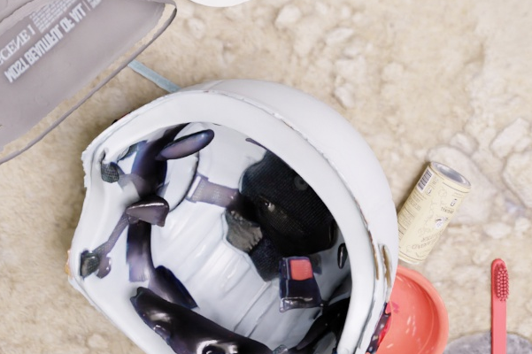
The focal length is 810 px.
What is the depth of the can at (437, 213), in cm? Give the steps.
Edges: (455, 170), (399, 261)
Physical size ≈ 8.8 cm
Apparent size = √((455 − 399)² + (261 − 170)²) = 107 px
Depth = focal length × physical size ÷ apparent size = 810 × 8.8 ÷ 107 = 66.6 cm
